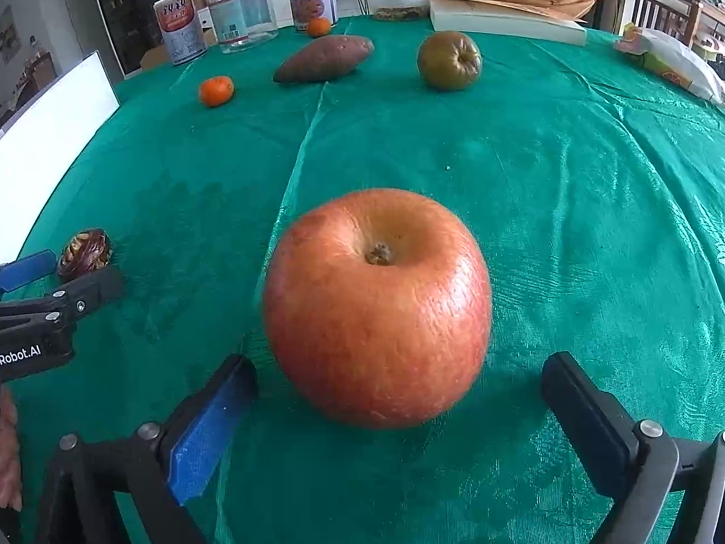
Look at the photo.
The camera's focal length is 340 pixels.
**If a ripple spread out evenly in all directions from the camera, which object would it pass second, the round fruit at (377, 294) or the sweet potato at (328, 58)?**
the sweet potato

**If pixels are streamed from the bottom row upward, does the sweet potato at (328, 58) arrive before the round fruit at (377, 294)?**
no

